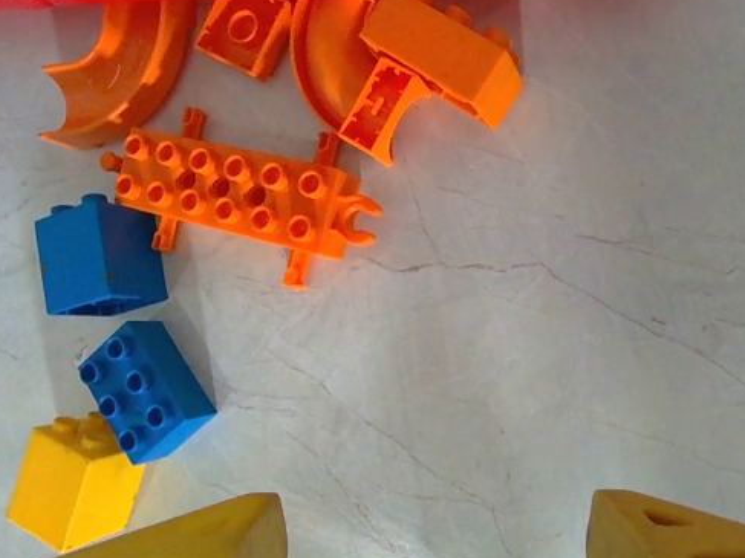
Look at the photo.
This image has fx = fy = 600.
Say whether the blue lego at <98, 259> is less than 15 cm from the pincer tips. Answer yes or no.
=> no
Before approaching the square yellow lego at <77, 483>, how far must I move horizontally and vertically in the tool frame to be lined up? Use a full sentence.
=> The in-plane displacement from the gripper axis to the square yellow lego at <77, 483> amounts to 13.2 cm left and 8.8 cm down.
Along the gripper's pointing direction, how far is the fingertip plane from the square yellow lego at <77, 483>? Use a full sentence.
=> In the gripper's forward direction, the gap from the tips to the square yellow lego at <77, 483> measures 10.1 cm.
